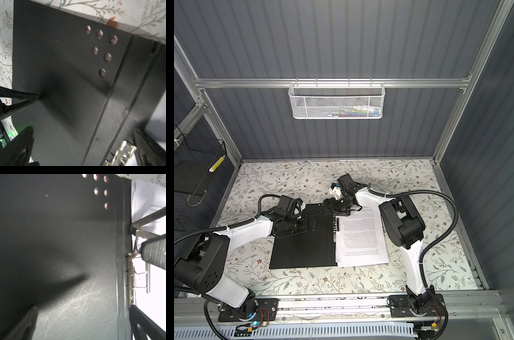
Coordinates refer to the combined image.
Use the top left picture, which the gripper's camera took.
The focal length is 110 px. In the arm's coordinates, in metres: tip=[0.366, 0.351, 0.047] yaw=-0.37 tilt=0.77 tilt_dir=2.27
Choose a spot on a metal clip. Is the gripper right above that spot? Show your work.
Metal clip: at (123, 152)
Spot straight below the gripper: (101, 118)
Gap right in the picture ≈ 0.025 m
Gap up in the picture ≈ -0.021 m
Picture right, in the arm's axes = (cos(yaw), sin(yaw)) = (cos(-0.37), sin(-0.37)) = (0.932, -0.362)
Picture up, in the arm's axes = (-sin(yaw), cos(yaw)) = (0.362, 0.932)
Move = gap right × picture right + gap up × picture up = 0.025 × (0.932, -0.362) + (-0.021) × (0.362, 0.932) = (0.016, -0.029) m
New position = tip + move = (0.366, 0.351) + (0.016, -0.029) = (0.382, 0.322) m
Distance to move = √(0.016² + (-0.029)²) = 0.033 m
Lined up (within 0.02 m)? 0.033 ≥ 0.02, so no
